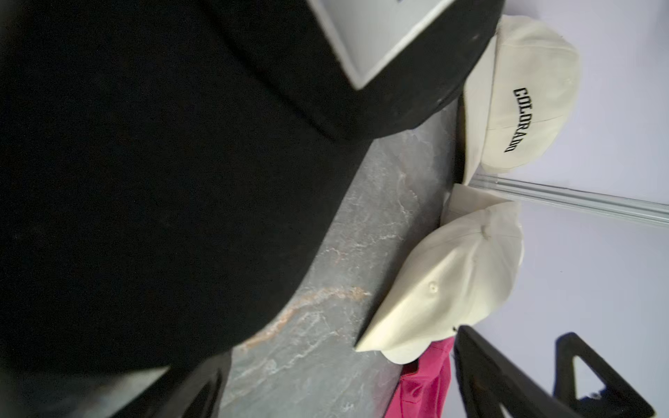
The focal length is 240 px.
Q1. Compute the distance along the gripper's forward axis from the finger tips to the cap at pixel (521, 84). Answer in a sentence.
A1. In the pointing direction, the distance still to close between the jaws and the cap at pixel (521, 84) is 26.1 cm.

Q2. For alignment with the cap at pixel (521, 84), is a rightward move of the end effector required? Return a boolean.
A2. true

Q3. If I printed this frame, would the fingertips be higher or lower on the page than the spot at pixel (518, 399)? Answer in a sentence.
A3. The fingertips are higher in the frame.

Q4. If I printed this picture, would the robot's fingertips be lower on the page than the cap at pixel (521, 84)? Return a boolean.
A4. True.

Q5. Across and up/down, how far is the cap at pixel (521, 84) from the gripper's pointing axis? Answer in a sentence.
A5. Move the gripper 22.9 cm to the right and 8.2 cm up.

